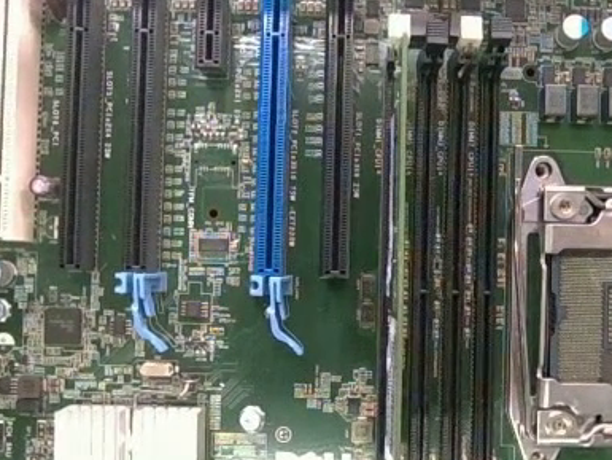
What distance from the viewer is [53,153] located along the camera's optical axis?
214mm

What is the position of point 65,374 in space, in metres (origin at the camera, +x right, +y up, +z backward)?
(-0.077, -0.047, -0.209)

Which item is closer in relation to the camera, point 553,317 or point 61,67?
point 553,317

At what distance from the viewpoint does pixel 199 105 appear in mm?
212

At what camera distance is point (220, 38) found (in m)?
0.203

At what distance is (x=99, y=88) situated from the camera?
0.213 m

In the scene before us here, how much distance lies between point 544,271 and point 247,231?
0.097 metres

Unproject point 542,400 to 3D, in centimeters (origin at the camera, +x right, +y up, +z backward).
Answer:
(7.6, -5.5, -19.2)

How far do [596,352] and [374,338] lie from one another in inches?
2.86

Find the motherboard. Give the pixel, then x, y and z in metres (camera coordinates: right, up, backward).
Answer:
[229, 347], at (-0.024, -0.038, -0.205)

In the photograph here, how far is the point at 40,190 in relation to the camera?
7.95 inches

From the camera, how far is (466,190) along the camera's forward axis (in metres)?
0.201

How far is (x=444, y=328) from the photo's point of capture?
198 millimetres

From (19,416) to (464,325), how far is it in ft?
0.483

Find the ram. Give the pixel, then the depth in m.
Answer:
(399, 236), 0.197 m

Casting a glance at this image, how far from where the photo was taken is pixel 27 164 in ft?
0.681

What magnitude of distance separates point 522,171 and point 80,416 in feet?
0.528
